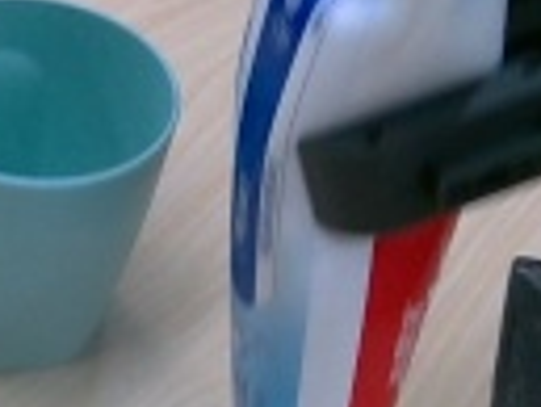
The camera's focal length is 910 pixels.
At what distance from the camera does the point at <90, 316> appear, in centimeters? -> around 29.3 centimeters
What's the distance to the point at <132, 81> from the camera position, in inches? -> around 11.4 inches
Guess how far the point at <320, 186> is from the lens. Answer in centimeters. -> around 16.1 centimeters
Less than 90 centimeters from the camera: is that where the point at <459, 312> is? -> yes
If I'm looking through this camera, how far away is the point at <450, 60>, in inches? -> around 6.1 inches
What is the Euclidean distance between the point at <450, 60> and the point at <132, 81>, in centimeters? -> around 15.3 centimeters
